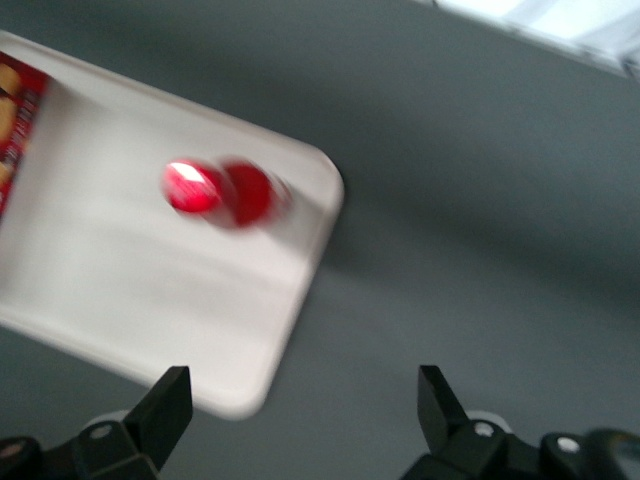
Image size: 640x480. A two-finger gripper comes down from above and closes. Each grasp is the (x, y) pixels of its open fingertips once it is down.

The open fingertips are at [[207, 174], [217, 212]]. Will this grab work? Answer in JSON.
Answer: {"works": false, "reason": "too_narrow"}

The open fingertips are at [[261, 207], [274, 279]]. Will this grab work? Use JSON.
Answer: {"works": false, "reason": "misses"}

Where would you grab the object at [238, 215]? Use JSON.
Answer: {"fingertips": [[196, 151], [228, 236]]}

